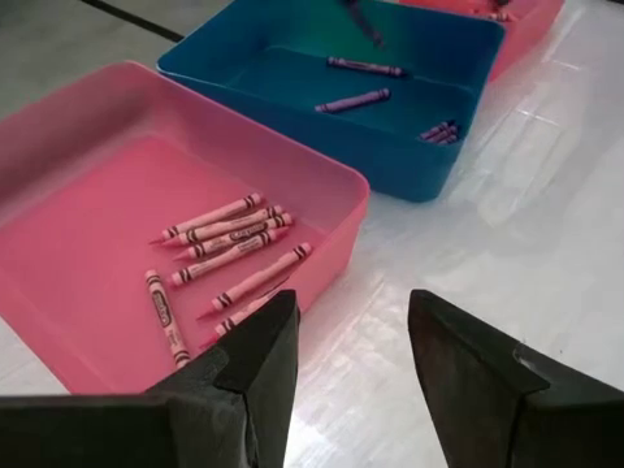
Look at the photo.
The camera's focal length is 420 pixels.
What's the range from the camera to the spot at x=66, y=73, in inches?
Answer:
Roughly 66.3 in.
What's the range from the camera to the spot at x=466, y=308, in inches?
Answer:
Roughly 10.9 in.
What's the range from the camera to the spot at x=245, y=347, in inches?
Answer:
Roughly 2.9 in.
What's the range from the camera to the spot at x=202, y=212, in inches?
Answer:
Roughly 13.0 in.
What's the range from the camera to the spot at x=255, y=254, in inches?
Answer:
Roughly 11.9 in.
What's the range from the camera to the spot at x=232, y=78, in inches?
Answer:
Roughly 18.2 in.
